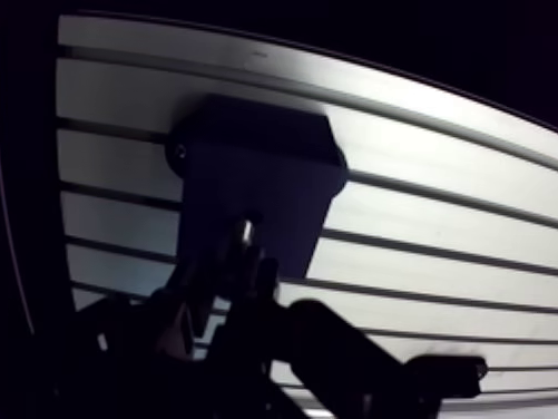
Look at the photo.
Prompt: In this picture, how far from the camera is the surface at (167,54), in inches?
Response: Maybe 9.4 in.

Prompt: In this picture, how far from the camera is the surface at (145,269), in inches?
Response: Maybe 12.9 in.

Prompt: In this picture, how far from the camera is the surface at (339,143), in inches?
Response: Maybe 10.7 in.

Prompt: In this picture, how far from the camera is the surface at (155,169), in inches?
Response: Maybe 11.1 in.

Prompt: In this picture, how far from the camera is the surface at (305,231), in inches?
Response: Maybe 8.8 in.

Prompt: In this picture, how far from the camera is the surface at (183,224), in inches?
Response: Maybe 8.7 in.

